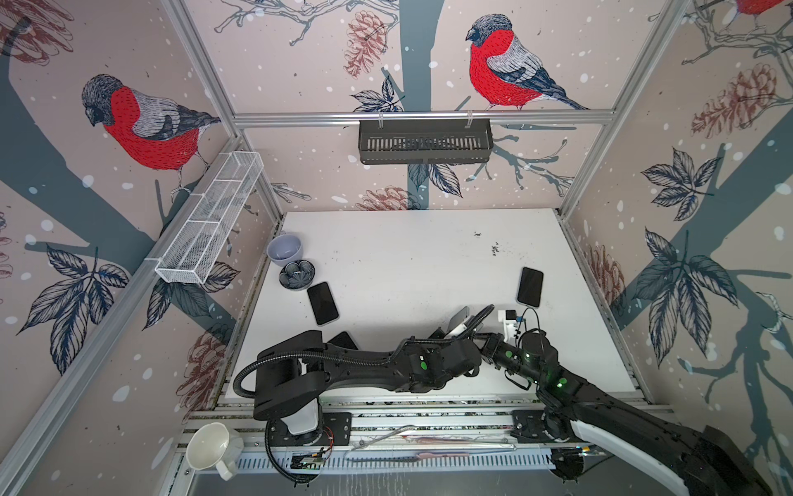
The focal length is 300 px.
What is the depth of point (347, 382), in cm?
47.6
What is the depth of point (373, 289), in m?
1.013
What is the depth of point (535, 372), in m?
0.672
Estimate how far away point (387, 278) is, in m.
1.036
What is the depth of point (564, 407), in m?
0.618
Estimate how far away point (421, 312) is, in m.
0.961
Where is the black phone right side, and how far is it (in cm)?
(535, 277), 105.2 cm
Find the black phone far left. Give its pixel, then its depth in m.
(325, 310), 0.958 m
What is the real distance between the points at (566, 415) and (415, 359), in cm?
34.7
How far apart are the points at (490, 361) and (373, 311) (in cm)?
39.3
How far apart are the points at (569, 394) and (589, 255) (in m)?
0.676
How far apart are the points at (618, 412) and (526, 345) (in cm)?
18.1
